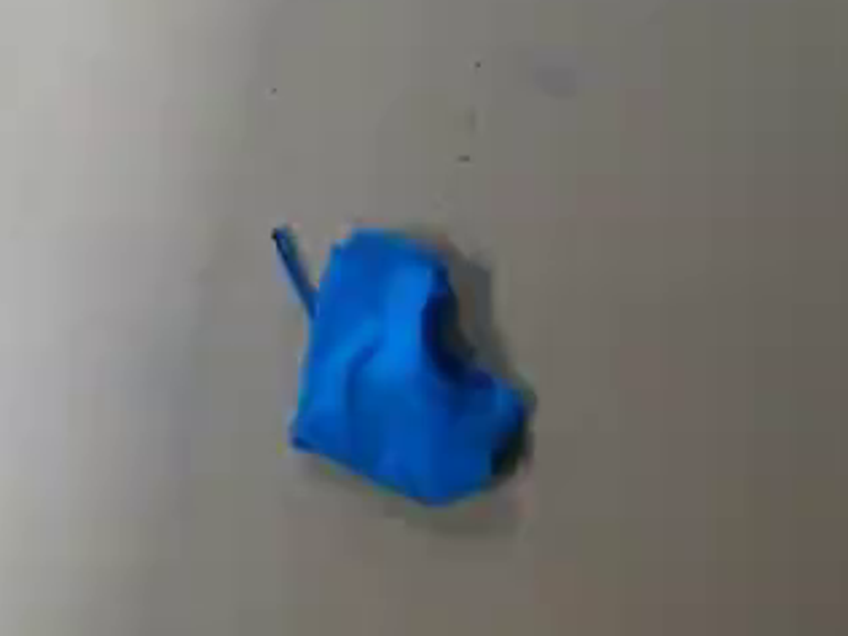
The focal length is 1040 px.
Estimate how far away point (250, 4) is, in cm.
61.3
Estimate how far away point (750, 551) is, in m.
0.638
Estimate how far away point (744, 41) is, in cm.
62.0
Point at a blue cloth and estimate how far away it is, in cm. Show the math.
Pixel: (419, 419)
Edge pixels: (312, 327), (524, 418)
Size in pixels = √((524 − 312)² + (418 − 327)²) = 231 px
Real size ≈ 13.7 cm
Distance = focal length × real size ÷ size in pixels = 1040 × 13.7 ÷ 231 = 61.7 cm
